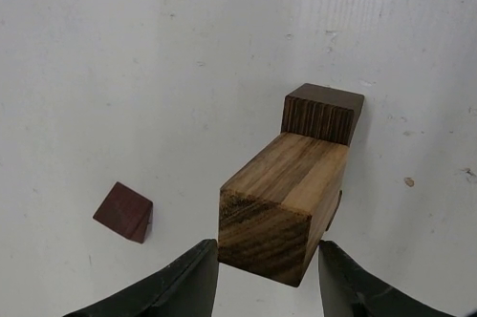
Question: At a constant speed, which of the dark reddish-brown block at x=125, y=211 or the dark brown block at x=322, y=113 would the camera reach sooner if heading straight for it?
Answer: the dark brown block

Question: With +z pointing forward from the camera, does the dark brown block at x=322, y=113 have the greater z coordinate compared with the dark reddish-brown block at x=125, y=211?
Answer: no

Question: Is a leftward sweep from the image centre the one that risks meeting the dark brown block at x=322, y=113?
Answer: no

Question: Which way should the dark brown block at x=322, y=113 slide to reach the nearer side edge of the photo, right or left?
Answer: right

Question: If paint floods the photo upward from the bottom, does the dark brown block at x=322, y=113 stay clear of it longer than the dark reddish-brown block at x=125, y=211?
Answer: yes

